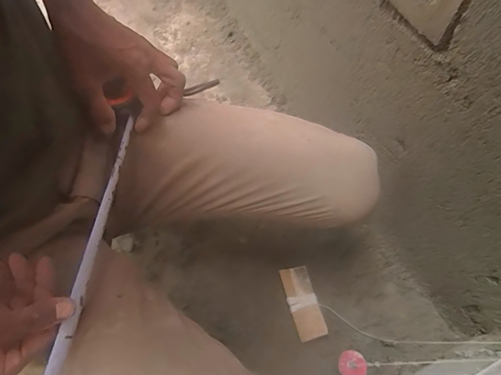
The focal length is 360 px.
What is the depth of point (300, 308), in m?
0.619
